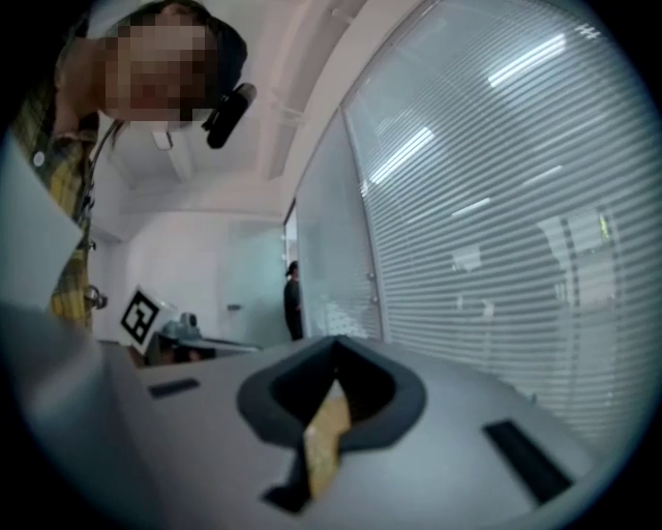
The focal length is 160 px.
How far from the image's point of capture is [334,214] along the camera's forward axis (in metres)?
0.929

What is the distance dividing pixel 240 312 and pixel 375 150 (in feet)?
8.401

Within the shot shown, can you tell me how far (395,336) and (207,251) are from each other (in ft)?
8.993

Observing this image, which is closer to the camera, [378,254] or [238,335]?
[378,254]

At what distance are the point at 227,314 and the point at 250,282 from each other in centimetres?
61.8

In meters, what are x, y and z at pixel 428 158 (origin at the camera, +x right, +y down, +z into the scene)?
(0.289, -0.316, 0.383)

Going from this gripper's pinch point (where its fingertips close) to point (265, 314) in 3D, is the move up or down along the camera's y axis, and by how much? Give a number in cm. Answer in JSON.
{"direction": "down", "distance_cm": 77.4}

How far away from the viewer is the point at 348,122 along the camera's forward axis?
0.773m

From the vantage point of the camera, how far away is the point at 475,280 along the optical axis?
29.5cm

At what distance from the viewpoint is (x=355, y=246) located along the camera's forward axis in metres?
0.740

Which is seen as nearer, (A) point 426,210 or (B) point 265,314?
(A) point 426,210

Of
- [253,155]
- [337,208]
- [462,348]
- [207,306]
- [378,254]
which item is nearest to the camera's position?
[462,348]

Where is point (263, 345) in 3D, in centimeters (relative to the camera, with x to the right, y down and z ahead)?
(-111.5, 130.8, 215.5)

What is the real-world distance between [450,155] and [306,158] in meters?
1.434

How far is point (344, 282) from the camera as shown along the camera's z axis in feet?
2.700

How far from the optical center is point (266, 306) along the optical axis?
7.597 feet

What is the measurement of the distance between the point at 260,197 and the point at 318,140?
6.402ft

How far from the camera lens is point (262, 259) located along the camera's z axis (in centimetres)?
243.6

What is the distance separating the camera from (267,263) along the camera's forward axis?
2462mm

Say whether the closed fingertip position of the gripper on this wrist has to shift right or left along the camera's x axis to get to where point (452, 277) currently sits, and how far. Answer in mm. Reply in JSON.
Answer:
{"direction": "right", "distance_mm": 315}

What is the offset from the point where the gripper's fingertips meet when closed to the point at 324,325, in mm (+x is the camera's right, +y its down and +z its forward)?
(-66, 408, 974)

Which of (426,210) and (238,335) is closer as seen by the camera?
(426,210)

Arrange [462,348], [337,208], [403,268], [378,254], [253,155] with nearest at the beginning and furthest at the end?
[462,348]
[403,268]
[378,254]
[337,208]
[253,155]

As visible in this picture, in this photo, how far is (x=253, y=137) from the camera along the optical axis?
1.939 meters

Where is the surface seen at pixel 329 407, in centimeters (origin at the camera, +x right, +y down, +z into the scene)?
(-1.7, 51.6, 43.4)

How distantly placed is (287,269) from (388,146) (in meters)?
2.382

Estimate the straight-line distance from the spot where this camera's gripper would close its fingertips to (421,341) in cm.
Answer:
46.5
